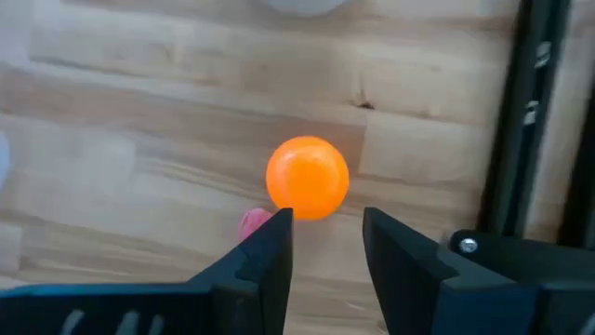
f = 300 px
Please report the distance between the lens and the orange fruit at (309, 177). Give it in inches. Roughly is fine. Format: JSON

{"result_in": 7}

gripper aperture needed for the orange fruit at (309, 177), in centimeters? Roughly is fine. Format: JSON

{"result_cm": 5}

